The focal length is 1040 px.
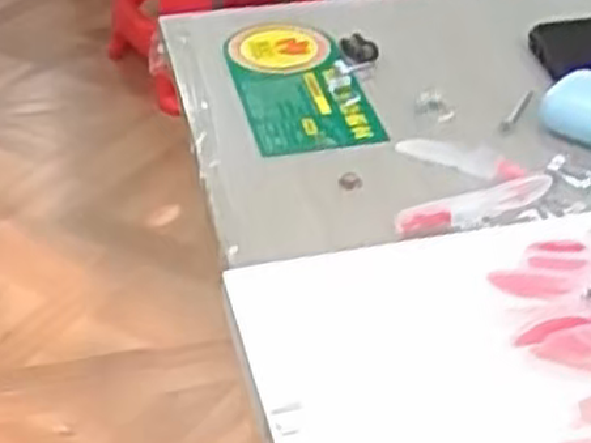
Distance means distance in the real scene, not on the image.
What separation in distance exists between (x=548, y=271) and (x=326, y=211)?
129mm

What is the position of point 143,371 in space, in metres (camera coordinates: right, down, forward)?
(-0.210, 0.207, 1.431)

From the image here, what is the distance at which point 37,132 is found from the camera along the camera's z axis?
185.5 cm

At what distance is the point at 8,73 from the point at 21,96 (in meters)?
0.10

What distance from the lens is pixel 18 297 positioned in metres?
1.50

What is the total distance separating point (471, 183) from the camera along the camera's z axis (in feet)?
1.62

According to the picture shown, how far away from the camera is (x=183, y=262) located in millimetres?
1562

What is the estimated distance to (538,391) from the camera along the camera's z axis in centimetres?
36.6

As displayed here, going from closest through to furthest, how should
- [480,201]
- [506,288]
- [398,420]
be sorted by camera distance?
1. [398,420]
2. [506,288]
3. [480,201]

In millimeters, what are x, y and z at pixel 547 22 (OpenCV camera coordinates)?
(150, -119, 629)

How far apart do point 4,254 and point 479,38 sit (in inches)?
42.12

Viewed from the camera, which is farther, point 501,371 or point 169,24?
point 169,24

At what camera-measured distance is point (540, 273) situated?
0.41 meters

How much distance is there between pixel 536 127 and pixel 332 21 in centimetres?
16.4

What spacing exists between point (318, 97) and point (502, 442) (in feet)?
0.88

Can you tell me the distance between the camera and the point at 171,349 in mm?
1435

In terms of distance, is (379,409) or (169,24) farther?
(169,24)

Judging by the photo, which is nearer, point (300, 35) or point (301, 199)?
point (301, 199)

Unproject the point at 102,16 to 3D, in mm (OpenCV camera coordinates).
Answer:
(-399, -424, 2165)

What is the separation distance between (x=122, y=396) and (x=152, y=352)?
0.243ft

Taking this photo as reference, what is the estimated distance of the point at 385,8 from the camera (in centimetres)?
66.8

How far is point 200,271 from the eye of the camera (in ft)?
4.97

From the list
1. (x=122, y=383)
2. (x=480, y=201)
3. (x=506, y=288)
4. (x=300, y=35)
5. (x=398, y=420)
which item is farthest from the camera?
(x=122, y=383)
